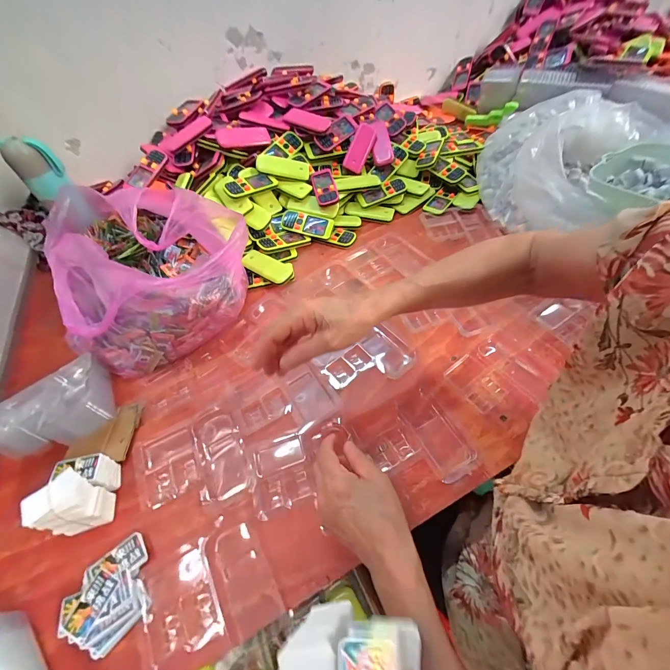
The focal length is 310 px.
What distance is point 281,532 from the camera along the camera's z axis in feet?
1.145

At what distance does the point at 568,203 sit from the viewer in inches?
19.89

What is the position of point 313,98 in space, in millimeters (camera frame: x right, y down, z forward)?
(-49, -541, 718)

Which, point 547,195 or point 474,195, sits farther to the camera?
point 474,195

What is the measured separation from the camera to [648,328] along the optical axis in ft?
0.708

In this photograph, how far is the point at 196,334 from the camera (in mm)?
475

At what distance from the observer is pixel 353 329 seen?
291 mm

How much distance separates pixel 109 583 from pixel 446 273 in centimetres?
47.2

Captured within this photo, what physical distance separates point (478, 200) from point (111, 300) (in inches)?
27.67

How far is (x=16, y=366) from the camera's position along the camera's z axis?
49.3 cm

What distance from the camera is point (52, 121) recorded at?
0.653 metres

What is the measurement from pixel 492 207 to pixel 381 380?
46.0 centimetres

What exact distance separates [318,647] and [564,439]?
24.7 cm

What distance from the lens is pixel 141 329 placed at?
448 mm

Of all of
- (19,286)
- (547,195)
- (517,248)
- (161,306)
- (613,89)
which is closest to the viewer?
(517,248)

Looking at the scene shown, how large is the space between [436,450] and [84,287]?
0.553 meters

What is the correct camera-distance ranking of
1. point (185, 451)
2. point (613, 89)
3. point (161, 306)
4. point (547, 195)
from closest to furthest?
point (185, 451) → point (161, 306) → point (547, 195) → point (613, 89)

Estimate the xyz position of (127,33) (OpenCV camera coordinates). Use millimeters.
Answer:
(-421, -610, 638)

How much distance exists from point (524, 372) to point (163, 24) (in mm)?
902

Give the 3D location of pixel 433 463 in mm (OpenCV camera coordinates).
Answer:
(118, 154, 376)

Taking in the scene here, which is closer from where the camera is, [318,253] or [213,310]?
[213,310]

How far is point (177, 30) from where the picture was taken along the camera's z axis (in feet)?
2.028
